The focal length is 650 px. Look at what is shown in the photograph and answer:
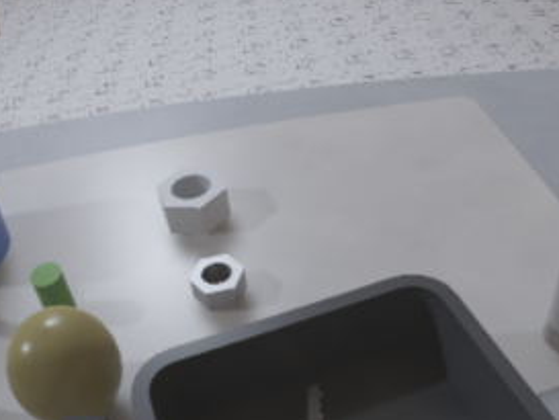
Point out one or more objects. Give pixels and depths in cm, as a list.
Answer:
- cap (52, 285): 31.6 cm
- nut (218, 273): 34.7 cm
- ball (64, 365): 25.1 cm

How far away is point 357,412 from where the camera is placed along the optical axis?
0.27m

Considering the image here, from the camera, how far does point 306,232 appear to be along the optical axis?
0.38 m

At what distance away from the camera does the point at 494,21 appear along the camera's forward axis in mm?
2228

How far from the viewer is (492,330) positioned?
0.30 m

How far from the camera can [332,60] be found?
2.02m

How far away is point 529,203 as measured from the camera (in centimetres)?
37.8

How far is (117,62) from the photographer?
2141 millimetres
